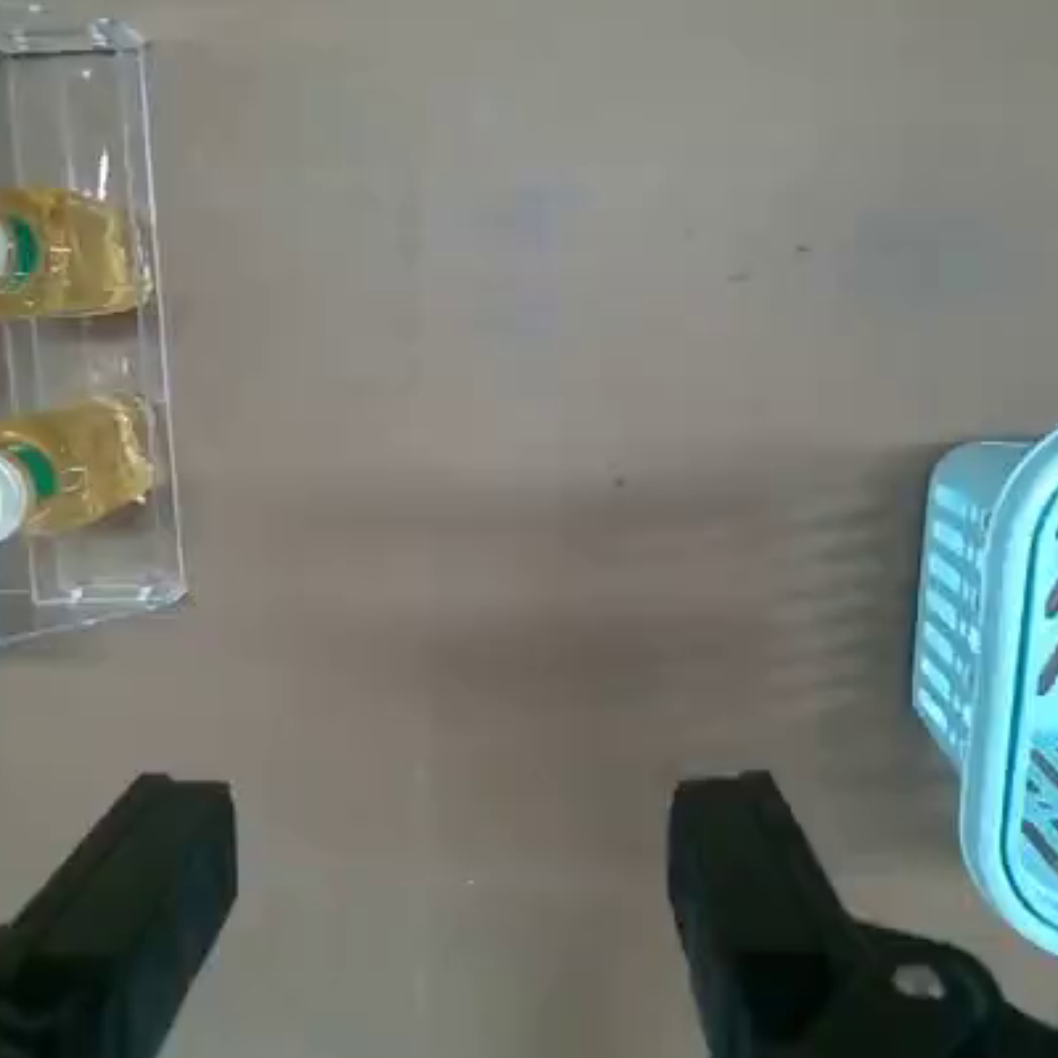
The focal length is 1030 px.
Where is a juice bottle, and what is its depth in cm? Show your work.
Position in the image: (35, 474)
Edges: (19, 415), (47, 534)
Apparent size = sqrt((47 - 19)**2 + (534 - 415)**2) = 122 px
Real size ~ 5.8 cm
Depth = focal length * real size / apparent size = 1030 * 5.8 / 122 = 49.0 cm
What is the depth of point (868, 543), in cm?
58.2
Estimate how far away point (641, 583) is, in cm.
58.7
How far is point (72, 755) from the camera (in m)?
0.608
